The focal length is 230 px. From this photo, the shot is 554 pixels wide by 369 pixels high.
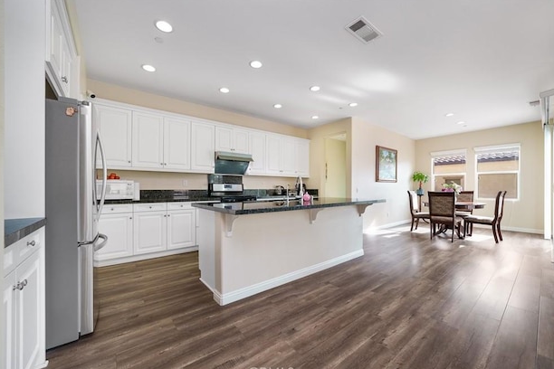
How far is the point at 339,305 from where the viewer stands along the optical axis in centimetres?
212

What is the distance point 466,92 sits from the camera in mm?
3834

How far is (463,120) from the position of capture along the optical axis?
17.7 ft

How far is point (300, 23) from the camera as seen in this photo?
2278 mm

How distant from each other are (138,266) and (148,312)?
4.72 feet

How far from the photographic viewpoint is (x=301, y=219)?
9.01ft

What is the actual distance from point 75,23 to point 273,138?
11.9ft

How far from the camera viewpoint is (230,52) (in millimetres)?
2766

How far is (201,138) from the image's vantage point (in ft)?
14.0

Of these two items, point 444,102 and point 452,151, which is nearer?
point 444,102

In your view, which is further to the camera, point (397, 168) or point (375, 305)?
point (397, 168)

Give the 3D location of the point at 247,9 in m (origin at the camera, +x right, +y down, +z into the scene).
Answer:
(-0.26, -1.58, 2.11)

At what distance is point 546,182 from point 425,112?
2.63 metres

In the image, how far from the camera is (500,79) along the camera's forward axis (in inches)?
132

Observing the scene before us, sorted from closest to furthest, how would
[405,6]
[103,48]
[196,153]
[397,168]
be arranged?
[405,6] < [103,48] < [196,153] < [397,168]

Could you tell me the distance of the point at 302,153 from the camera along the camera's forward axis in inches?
235

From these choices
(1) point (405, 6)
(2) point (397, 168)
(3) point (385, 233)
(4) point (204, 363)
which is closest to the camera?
(4) point (204, 363)

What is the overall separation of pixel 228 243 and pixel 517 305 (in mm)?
2733

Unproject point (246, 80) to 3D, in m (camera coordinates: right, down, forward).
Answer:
(-0.46, -1.56, 3.51)

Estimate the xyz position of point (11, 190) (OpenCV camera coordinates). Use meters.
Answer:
(-1.55, 0.04, 1.36)

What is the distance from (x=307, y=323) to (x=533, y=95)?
525 centimetres

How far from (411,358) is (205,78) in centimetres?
383

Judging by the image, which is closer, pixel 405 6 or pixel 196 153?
pixel 405 6
